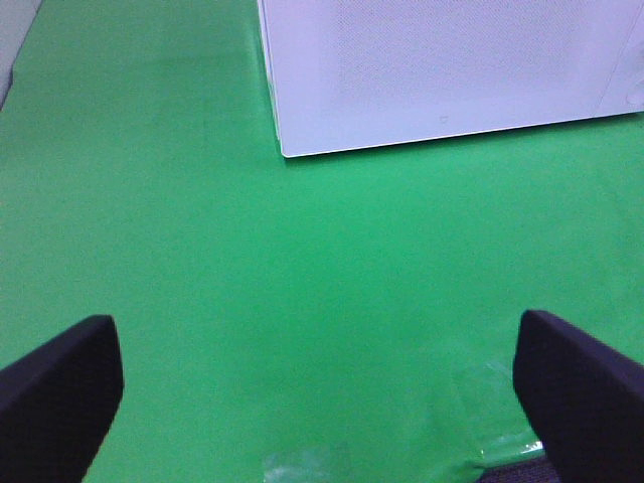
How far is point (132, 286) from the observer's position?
0.45 m

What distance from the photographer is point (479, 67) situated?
1.611 feet

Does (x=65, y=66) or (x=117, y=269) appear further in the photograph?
(x=65, y=66)

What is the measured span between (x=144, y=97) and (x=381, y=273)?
40.4 cm

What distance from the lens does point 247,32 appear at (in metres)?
0.75

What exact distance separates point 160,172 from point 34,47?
378 millimetres

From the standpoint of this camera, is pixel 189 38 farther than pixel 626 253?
Yes

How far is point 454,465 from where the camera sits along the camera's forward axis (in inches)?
13.17

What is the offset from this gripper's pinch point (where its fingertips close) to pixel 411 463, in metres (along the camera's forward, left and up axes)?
(0.216, -0.061, -0.132)

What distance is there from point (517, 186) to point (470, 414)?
24.6cm

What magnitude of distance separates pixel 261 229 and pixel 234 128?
6.60 inches

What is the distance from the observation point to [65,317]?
1.407ft

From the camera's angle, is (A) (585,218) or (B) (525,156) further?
(B) (525,156)

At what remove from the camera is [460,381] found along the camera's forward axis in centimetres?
37.3

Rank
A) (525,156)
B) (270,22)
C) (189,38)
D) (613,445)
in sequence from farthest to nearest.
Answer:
(189,38) → (525,156) → (270,22) → (613,445)

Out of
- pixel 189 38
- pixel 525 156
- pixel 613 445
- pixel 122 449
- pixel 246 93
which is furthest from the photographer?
pixel 189 38

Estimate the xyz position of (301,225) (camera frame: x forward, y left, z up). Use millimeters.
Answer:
(485, 18, -6)

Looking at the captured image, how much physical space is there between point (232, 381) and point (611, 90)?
19.17 inches

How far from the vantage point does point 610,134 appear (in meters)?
0.55

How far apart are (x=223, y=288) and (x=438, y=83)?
0.944ft

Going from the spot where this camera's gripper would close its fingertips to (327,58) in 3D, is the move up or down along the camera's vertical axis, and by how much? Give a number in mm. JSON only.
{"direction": "up", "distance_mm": 178}

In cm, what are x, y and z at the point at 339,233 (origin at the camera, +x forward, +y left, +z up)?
(47.6, -1.9, -1.4)

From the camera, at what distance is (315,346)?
398 millimetres

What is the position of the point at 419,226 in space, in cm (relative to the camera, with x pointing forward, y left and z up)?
(47.7, -9.5, -0.7)

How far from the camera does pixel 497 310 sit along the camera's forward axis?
1.352 ft

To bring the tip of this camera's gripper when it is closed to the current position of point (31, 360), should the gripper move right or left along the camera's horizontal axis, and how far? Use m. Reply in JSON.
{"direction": "left", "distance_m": 0.054}

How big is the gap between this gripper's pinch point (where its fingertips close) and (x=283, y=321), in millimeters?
300
